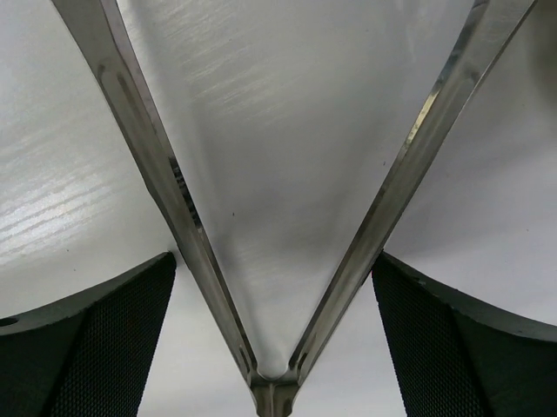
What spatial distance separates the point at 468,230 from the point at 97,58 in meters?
0.148

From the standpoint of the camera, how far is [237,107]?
0.363 ft

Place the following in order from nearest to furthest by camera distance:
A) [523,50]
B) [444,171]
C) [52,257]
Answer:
[523,50], [444,171], [52,257]

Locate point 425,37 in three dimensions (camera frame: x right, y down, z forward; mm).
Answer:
(43, -51, 99)

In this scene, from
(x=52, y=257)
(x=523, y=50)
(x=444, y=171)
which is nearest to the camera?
(x=523, y=50)

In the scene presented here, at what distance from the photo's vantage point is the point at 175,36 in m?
0.099

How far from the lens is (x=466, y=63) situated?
0.103m

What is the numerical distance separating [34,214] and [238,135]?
89 millimetres

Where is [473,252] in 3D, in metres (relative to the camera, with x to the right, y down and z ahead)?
(0.084, 0.018, 0.146)

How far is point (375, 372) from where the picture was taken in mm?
197

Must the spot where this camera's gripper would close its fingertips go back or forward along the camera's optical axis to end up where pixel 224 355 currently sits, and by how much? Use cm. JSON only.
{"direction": "forward", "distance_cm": 3.8}

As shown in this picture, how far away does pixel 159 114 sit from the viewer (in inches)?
4.38

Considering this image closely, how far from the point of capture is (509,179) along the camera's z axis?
0.413ft

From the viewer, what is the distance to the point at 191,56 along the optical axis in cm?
10.2

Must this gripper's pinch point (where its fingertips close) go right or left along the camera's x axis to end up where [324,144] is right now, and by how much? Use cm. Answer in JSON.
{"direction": "right", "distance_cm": 2.0}

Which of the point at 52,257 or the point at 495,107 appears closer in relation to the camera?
the point at 495,107

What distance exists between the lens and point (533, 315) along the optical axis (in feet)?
0.557

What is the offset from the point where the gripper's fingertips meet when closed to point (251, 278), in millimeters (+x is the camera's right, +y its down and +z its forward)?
(-9, 10, 4)

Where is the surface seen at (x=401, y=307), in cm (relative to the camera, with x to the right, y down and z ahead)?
(4.1, 3.2, 11.2)

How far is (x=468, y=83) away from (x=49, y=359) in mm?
132

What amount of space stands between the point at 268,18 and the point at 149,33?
35 millimetres

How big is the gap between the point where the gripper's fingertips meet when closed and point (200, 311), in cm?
4.8

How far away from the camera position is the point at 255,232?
5.47 inches

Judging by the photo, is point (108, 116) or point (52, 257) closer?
point (108, 116)

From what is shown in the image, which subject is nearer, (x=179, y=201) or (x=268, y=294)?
(x=179, y=201)

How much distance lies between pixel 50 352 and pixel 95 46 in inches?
3.29

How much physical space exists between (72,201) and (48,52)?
0.176ft
